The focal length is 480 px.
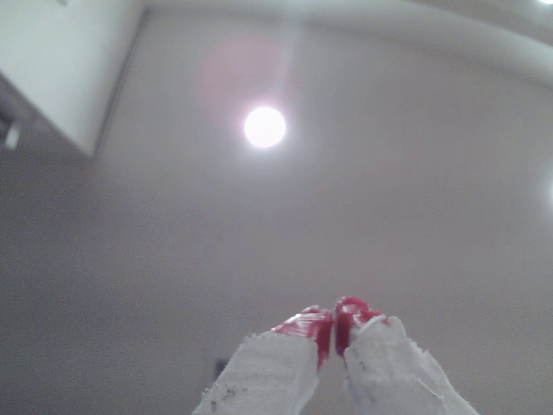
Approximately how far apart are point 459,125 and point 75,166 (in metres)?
0.954

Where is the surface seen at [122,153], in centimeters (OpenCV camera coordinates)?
(-36.6, -12.8, 106.6)

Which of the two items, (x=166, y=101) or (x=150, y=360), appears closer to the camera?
(x=150, y=360)

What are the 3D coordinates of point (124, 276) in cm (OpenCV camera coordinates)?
(-34.1, 15.2, 100.5)

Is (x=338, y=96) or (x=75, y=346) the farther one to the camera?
(x=338, y=96)

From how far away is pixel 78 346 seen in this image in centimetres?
96.7

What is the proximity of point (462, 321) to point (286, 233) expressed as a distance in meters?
0.452

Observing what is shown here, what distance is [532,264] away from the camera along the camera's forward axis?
40.10 inches

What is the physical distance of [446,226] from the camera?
1036 mm

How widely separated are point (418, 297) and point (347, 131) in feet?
1.358

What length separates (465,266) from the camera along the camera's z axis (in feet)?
3.331

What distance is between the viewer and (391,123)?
1089mm

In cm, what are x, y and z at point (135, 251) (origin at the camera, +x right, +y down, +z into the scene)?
(-31.6, 9.6, 101.8)

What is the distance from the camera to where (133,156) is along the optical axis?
106.4 cm

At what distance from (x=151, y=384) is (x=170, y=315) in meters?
0.166

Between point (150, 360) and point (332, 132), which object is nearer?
point (150, 360)

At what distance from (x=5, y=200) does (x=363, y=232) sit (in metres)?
0.905

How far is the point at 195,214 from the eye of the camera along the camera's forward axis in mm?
1037

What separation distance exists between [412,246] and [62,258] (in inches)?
32.03

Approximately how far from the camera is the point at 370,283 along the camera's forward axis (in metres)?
1.005

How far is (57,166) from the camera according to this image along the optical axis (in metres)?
1.061
